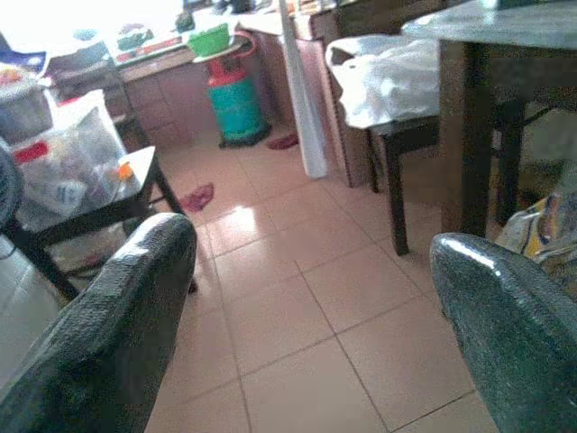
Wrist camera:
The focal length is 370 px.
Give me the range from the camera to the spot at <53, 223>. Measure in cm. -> About 99.6 cm.
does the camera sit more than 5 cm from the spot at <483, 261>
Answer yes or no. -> yes
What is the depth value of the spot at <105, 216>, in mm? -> Approximately 1021 mm.
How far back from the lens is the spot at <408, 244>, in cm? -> The spot at <408, 244> sits about 121.1 cm away.
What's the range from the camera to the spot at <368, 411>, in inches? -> 32.4 in.
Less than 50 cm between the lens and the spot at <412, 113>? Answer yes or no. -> no
